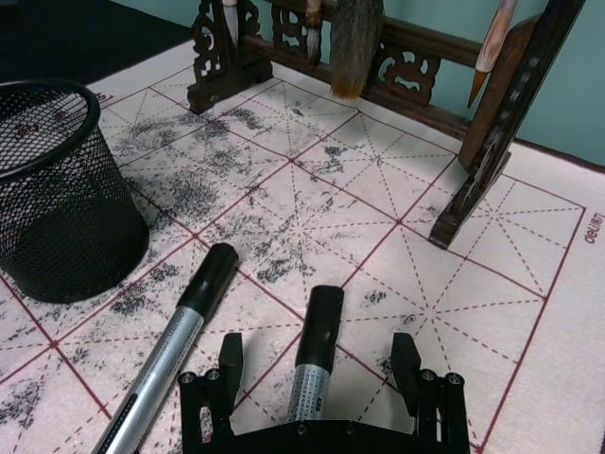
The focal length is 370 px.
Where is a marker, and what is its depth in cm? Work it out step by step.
Pixel: (196, 306)
Opposite edges: (155, 345), (183, 361)
Size in pixels = sqrt((183 - 155)^2 + (361 - 345)^2) = 32 px
Physical size ≈ 1.6 cm
Depth = focal length * physical size / size in pixels = 370 * 1.6 / 32 = 18.5 cm
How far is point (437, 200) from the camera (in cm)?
27.5
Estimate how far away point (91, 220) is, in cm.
19.6
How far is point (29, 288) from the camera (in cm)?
21.1
